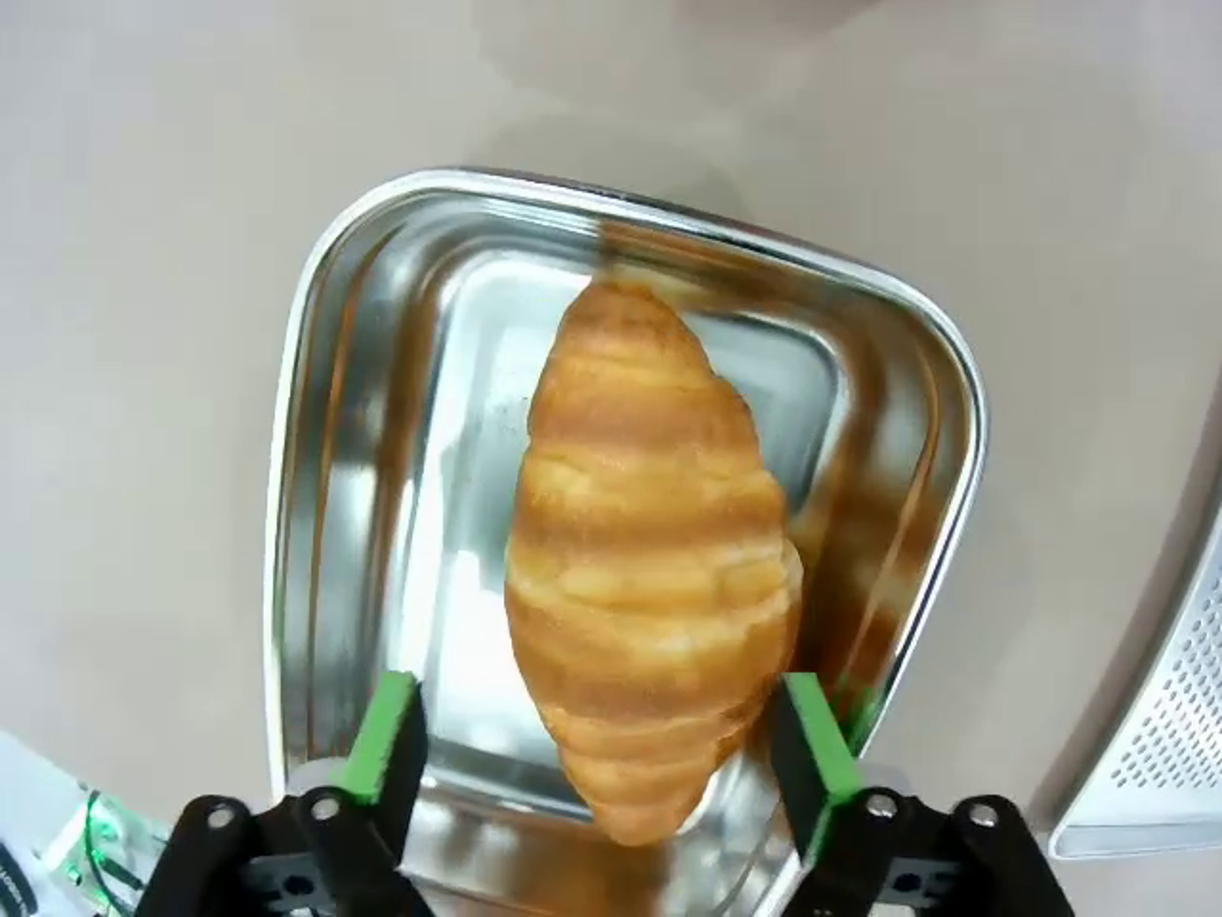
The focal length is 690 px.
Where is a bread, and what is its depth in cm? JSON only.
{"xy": [655, 568], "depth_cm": 11.9}
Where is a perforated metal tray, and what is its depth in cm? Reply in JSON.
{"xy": [1152, 793], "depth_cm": 19.7}
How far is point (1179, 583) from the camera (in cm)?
17.1
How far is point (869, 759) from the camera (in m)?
0.196
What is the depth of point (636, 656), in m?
0.119
